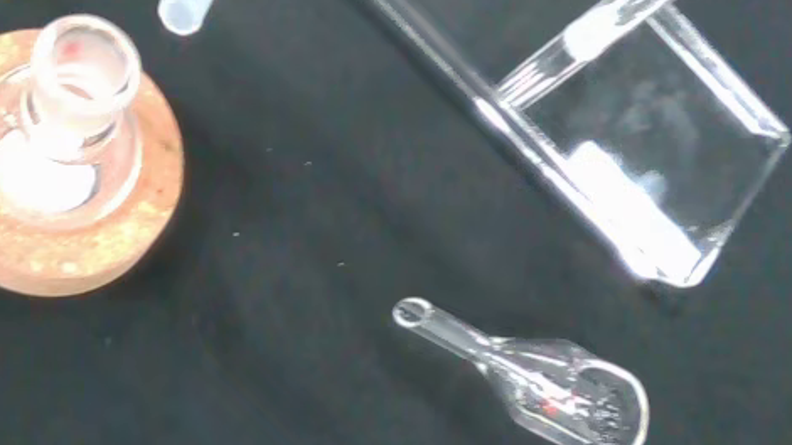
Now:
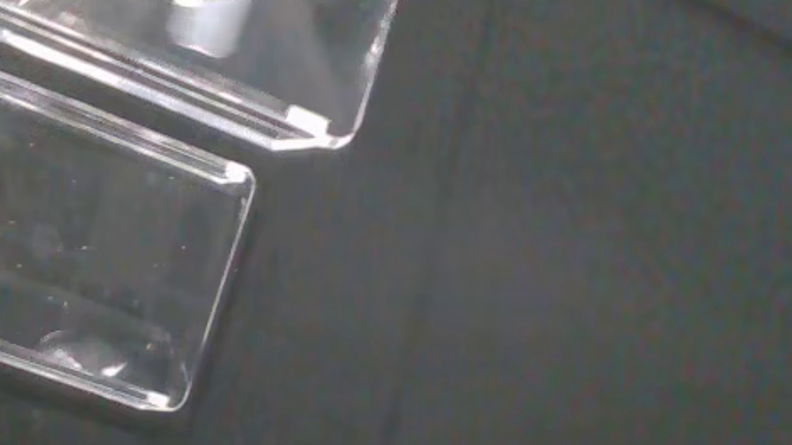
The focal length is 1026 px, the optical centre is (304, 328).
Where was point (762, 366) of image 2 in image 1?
out of view
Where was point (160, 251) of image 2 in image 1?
[700, 165]
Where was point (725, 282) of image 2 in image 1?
out of view
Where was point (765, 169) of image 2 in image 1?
out of view
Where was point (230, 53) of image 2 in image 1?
out of view
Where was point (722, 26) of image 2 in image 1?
out of view
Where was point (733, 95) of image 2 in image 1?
out of view
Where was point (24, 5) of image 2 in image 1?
out of view
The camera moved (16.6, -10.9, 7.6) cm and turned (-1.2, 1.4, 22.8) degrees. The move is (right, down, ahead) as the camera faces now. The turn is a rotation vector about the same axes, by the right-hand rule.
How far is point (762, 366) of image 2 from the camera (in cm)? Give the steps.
Same point in image 1: out of view, so can't triangulate
Depth ≈ 42.6 cm
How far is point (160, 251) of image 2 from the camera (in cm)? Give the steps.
Same point in image 1: (700, 165)
Lens distortion: small
With the camera's turn undone = (700, 165) rotated by (1.2, -1.4, -22.8) degrees = (576, 9)
Disparity in x = 576 - 160 = 416 px
Pixels from centre = 576 - 304 = 272 px
Depth = (focal length · move right - pixels from centre · move ahead) / disparity = (1026 · 16.6 - 272 · 7.6) / 416 = (17031.6 - 2067.2) / 416 = 14964.4 / 416 = 36.0 cm
